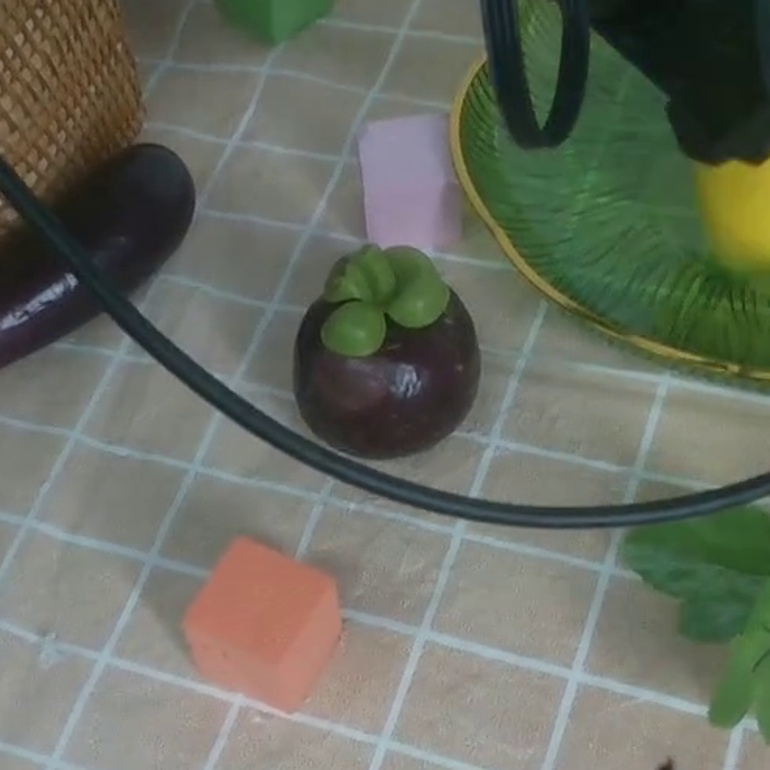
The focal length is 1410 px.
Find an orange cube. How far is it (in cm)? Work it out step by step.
Location: (264, 618)
Opposite edges: (197, 596), (332, 655)
Apparent size = sqrt((332 - 197)^2 + (655 - 596)^2) = 147 px
Physical size ≈ 4.8 cm
Distance = focal length * physical size / apparent size = 1410 * 4.8 / 147 = 46.0 cm
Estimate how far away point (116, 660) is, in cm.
46.9
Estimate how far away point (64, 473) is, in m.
0.52
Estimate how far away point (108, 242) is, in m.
0.53
